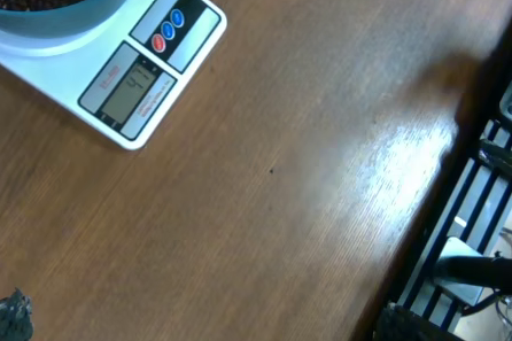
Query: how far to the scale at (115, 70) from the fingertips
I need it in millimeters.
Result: 264 millimetres
